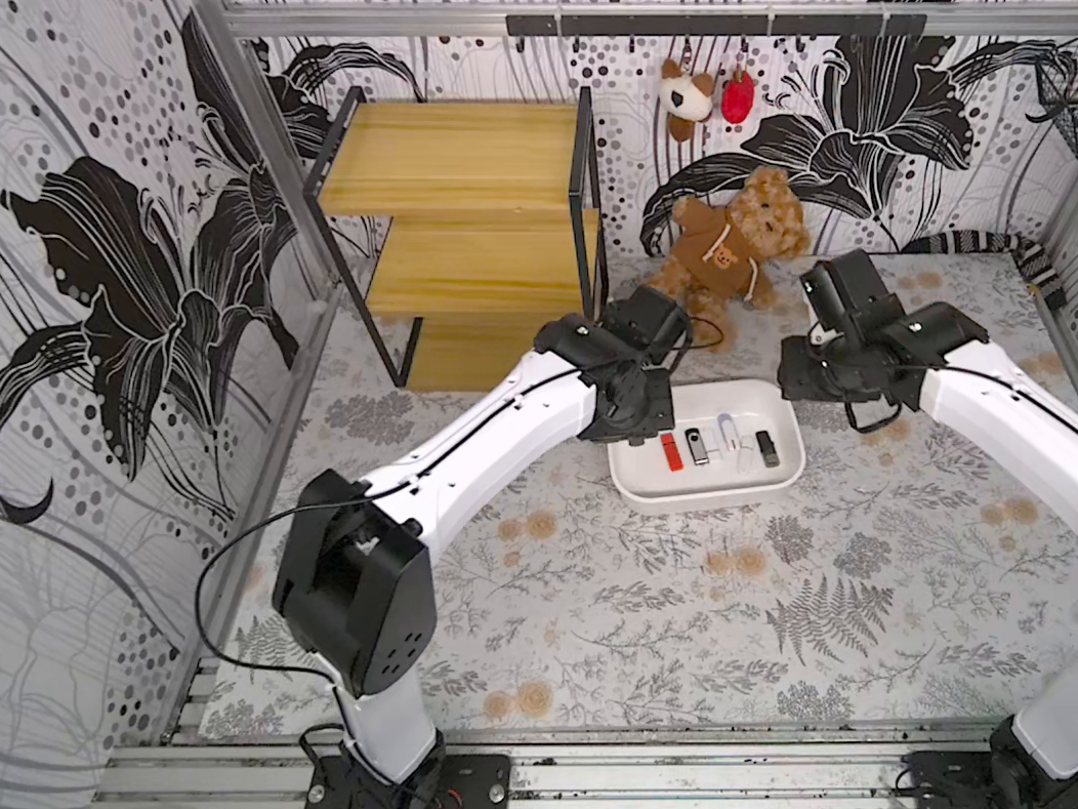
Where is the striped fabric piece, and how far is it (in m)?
(1032, 254), 1.231 m
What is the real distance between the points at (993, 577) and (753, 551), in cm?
28.5
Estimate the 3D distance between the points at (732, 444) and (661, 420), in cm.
26.3
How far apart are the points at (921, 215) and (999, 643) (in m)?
0.66
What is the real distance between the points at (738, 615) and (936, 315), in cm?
44.5
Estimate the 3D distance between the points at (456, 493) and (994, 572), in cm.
70.5
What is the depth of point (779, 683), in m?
0.83
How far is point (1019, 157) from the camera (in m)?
1.13
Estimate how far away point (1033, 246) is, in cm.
122.8
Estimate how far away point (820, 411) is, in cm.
105.1
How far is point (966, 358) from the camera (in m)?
0.57
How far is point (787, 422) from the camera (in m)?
0.98
